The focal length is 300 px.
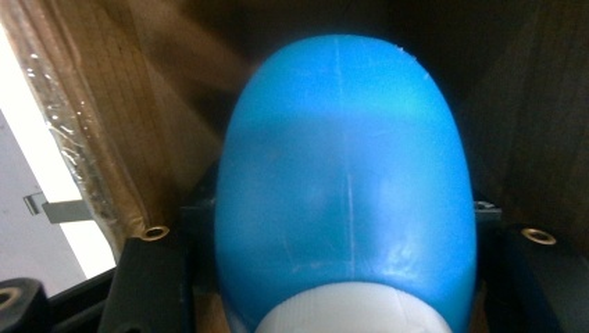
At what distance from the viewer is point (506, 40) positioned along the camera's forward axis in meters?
0.084

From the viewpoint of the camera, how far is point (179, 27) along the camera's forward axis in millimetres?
88

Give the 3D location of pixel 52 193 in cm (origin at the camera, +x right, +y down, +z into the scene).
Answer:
(-21.7, 2.4, 26.7)

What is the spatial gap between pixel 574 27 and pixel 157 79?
0.095m

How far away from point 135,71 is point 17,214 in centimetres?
34.5

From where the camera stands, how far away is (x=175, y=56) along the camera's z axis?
0.086m

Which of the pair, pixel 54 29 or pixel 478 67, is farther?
pixel 478 67

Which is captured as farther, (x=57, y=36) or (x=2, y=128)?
(x=2, y=128)

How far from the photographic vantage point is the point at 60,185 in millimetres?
263

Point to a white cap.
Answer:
(354, 311)

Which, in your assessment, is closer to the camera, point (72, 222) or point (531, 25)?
point (531, 25)

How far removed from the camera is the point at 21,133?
248mm

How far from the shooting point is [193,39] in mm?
98

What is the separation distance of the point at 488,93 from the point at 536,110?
2.1cm

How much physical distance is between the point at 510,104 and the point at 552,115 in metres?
0.014

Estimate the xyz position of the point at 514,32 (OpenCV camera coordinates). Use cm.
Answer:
(5.9, -3.6, 8.1)

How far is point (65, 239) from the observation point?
0.314 metres

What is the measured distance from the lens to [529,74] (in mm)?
76
